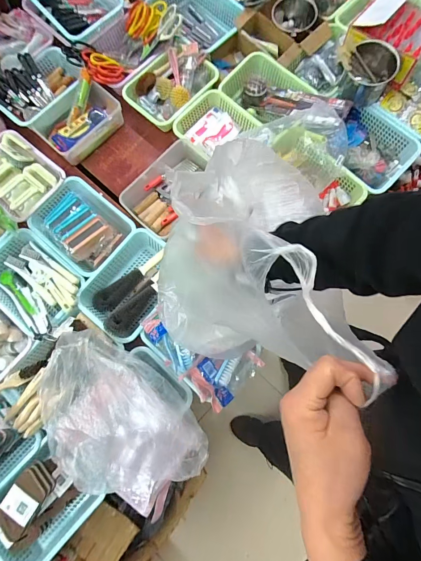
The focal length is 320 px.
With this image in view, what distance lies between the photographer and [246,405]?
53.36 inches

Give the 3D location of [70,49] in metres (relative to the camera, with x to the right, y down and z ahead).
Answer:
(-0.523, -0.867, 1.191)

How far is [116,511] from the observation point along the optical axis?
982 millimetres

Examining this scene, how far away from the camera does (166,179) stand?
1.053 metres

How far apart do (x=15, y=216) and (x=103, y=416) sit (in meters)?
0.723

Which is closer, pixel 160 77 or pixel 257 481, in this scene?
pixel 160 77

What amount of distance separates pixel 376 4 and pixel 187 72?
2.082 ft

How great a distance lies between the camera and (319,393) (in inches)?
10.93

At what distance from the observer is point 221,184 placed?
1.465ft

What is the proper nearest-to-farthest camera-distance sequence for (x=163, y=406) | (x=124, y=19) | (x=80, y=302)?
(x=163, y=406) → (x=80, y=302) → (x=124, y=19)

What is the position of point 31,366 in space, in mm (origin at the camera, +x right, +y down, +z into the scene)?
(-526, 254, 937)

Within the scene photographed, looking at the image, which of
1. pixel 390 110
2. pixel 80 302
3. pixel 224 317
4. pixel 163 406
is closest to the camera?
pixel 224 317

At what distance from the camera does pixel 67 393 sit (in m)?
0.788

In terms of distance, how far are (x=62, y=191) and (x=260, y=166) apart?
690 mm

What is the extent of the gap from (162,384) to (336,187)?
80.5cm

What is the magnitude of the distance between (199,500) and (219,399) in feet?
2.534

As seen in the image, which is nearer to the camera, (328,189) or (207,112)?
(328,189)

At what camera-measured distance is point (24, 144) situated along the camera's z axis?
109.2 centimetres

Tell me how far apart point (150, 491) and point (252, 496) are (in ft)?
2.230

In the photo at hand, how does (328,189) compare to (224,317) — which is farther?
(328,189)

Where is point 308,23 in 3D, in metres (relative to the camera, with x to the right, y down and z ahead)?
(0.340, -0.893, 1.106)

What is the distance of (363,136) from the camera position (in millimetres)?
1086

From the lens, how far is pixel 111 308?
1011mm
